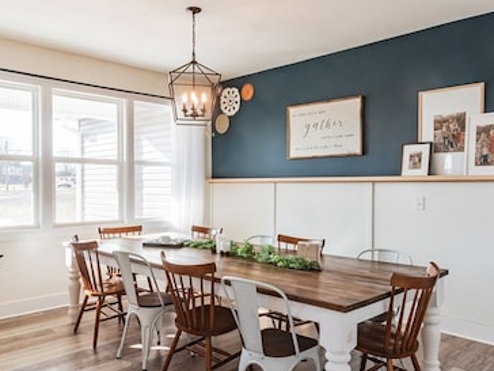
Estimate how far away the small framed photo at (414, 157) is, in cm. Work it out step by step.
Opposite edges: (416, 142), (416, 176)
Real size ≈ 30.5 cm
Size in pixels = 176 − 142 = 34 px
Focal length ≈ 440 px
Distance = focal length × real size ÷ size in pixels = 440 × 30.5 ÷ 34 = 394.7 cm
